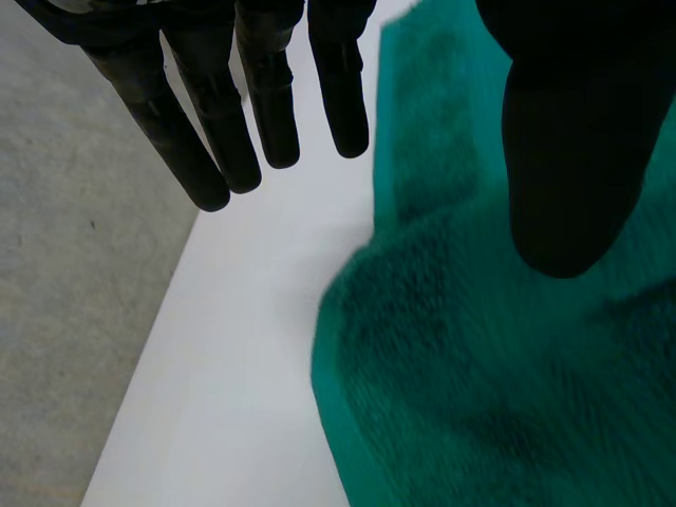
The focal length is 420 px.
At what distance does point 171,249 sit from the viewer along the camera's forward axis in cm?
49.5

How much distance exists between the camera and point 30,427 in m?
0.408

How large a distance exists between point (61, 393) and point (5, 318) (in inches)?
3.68

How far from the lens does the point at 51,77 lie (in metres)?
0.409

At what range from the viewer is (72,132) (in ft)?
1.392

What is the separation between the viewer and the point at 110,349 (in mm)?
453

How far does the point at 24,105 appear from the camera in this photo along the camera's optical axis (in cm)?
39.7

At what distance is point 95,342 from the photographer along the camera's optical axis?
44.4cm

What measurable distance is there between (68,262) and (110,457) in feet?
0.665

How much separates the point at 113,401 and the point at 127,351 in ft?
0.183

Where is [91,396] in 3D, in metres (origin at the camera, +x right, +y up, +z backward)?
(-0.266, -0.150, -0.441)

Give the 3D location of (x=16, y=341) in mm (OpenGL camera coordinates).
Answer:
(-315, -83, -401)

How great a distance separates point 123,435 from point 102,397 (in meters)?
0.064

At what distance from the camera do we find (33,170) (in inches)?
15.95

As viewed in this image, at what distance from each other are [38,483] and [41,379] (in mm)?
103

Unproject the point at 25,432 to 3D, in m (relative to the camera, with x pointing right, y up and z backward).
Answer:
(-0.309, -0.174, -0.406)

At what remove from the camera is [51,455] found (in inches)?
16.50

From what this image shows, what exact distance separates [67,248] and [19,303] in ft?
0.220
